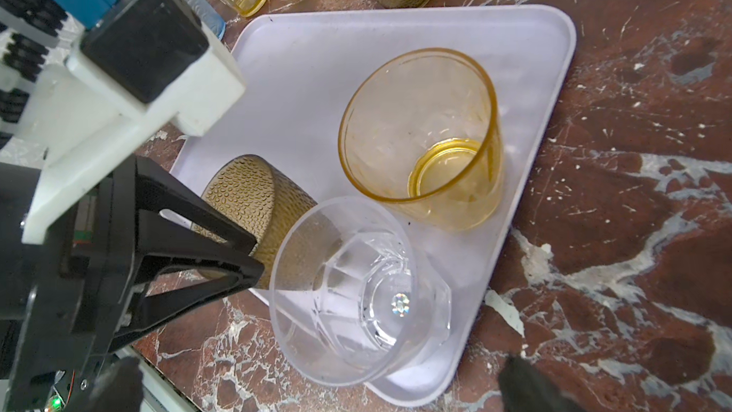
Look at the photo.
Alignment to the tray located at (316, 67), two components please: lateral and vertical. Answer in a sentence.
Move the gripper 0.5 centimeters left and 0.5 centimeters up.
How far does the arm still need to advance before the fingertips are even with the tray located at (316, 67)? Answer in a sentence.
I'd say 33.2 centimeters.
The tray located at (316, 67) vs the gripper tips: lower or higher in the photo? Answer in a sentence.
The tray located at (316, 67) is higher in the photo.
